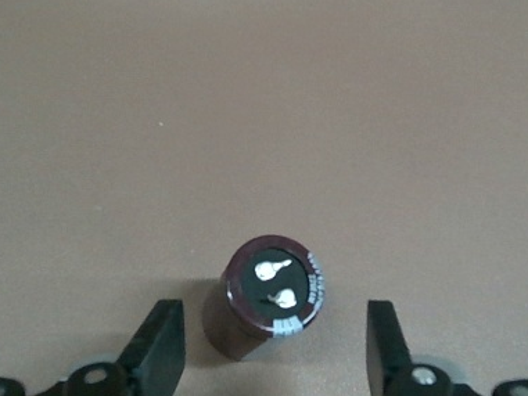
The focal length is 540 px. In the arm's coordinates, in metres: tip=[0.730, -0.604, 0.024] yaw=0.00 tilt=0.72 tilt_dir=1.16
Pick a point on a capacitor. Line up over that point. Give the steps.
Capacitor: pixel (270, 295)
Spot straight below the gripper: (274, 347)
Gap right in the picture: about -0.006 m
Gap up in the picture: about 0.011 m
Picture right, in the arm's axes = (cos(yaw), sin(yaw)) = (cos(0.00), sin(0.00)) = (1.000, 0.000)
Picture up, in the arm's axes = (-sin(yaw), cos(yaw)) = (0.000, 1.000)
Move = gap right * picture right + gap up * picture up = -0.006 * (1.000, 0.000) + 0.011 * (0.000, 1.000) = (-0.006, 0.011) m
Goal = tip + move = (0.730, -0.604) + (-0.006, 0.011) = (0.724, -0.593) m
Length of the move = sqrt((-0.006)^2 + 0.011^2) = 0.013 m
Lined up already (within 0.02 m)? 0.013 < 0.02, so yes
